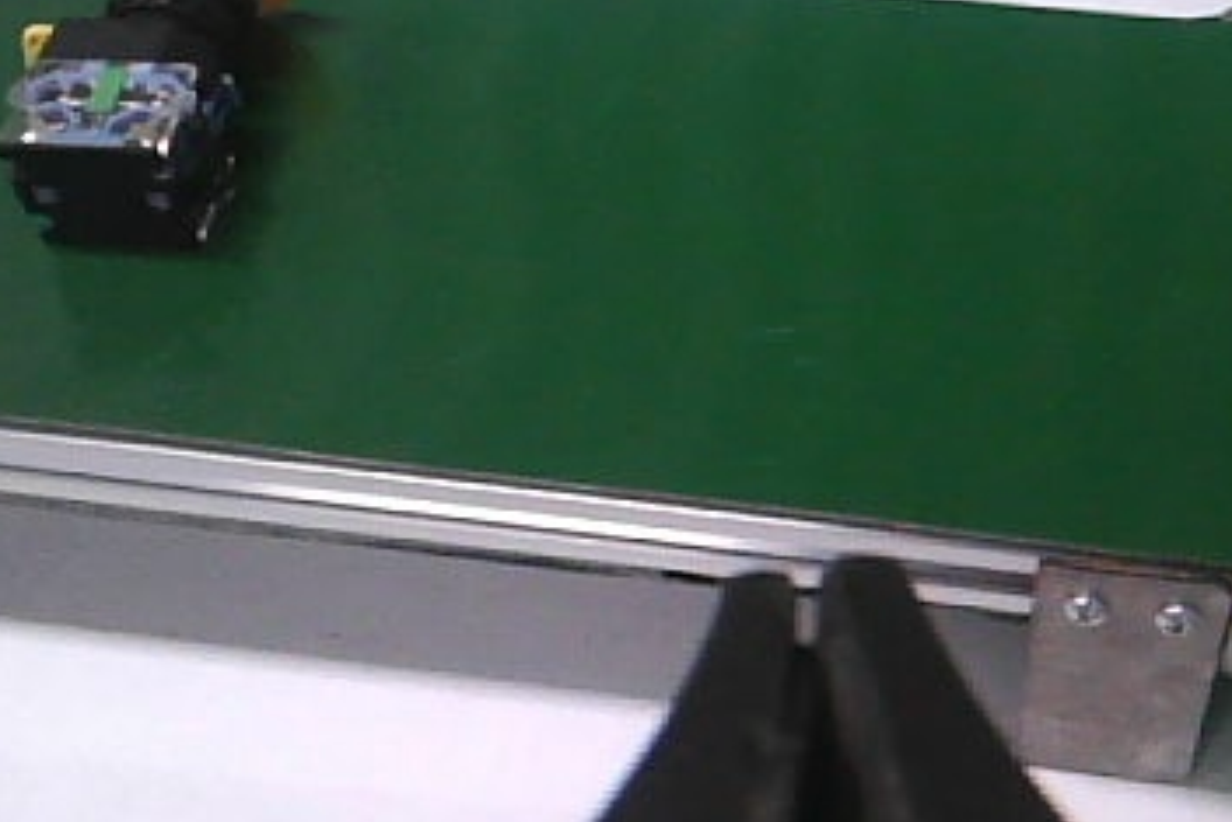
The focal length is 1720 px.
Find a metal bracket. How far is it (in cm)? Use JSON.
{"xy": [1121, 655], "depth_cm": 30.6}
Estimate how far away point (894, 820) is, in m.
0.081
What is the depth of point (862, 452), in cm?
30.8
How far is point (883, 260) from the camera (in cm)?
34.2
